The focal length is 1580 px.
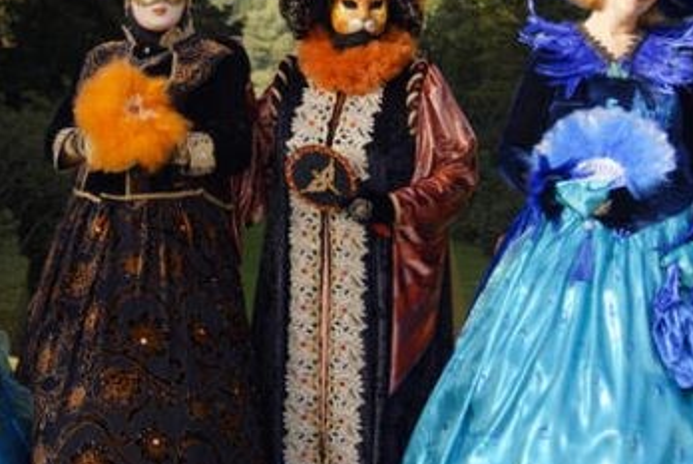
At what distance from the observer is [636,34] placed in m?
5.57

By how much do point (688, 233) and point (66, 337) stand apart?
2136 mm

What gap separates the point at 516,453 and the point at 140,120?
165 cm

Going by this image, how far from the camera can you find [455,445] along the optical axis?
5378 millimetres

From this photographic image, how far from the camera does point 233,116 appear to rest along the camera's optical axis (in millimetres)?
5573

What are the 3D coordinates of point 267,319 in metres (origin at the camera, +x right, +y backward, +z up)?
(-0.29, -5.89, -0.33)

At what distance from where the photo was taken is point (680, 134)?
5.53 metres

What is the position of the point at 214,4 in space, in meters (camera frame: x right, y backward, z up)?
(-2.18, -25.85, 3.75)

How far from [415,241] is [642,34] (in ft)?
3.54

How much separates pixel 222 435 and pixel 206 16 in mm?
19647

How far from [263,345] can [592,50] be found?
160cm

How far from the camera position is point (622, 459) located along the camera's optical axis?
5075mm

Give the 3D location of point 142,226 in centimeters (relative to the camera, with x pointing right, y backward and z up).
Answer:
(-70, -541, 2)

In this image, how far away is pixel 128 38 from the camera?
560cm

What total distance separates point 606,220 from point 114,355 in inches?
67.9

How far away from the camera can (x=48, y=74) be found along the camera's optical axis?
22354mm

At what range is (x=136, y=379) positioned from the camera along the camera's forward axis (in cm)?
528

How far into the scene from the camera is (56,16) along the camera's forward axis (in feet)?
70.9
